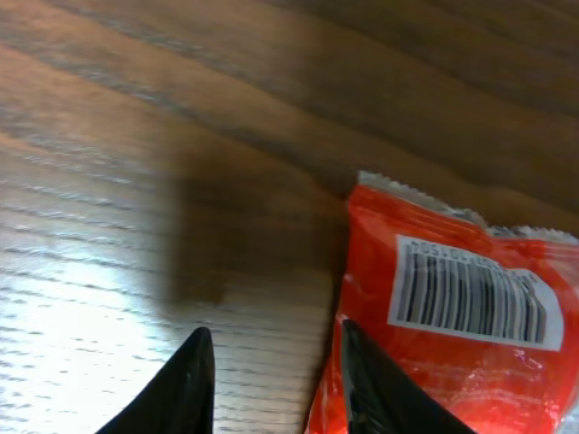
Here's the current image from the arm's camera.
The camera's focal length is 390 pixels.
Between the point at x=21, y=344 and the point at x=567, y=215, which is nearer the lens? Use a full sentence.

Out of the point at x=567, y=215 and the point at x=21, y=344, closest to the camera is the point at x=21, y=344.

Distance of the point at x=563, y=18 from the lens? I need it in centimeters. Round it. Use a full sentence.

The point at x=563, y=18 lies at roughly 12 cm from the camera.

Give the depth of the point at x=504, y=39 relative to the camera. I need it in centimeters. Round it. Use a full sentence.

Seen from the camera, the point at x=504, y=39 lies at a depth of 12 cm.

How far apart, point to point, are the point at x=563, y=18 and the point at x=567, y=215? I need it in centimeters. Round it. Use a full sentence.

Measured in 3D, the distance from the point at x=563, y=18 to the point at x=567, y=215 is 6 cm.

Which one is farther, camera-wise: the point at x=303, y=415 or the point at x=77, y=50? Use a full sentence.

Of the point at x=303, y=415 and the point at x=77, y=50, the more distant from the viewpoint is the point at x=303, y=415.

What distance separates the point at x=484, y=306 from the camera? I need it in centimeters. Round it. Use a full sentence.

The point at x=484, y=306 lies at roughly 11 cm from the camera.

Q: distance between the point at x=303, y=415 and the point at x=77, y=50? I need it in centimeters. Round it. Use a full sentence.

The distance from the point at x=303, y=415 to the point at x=77, y=50 is 12 cm.

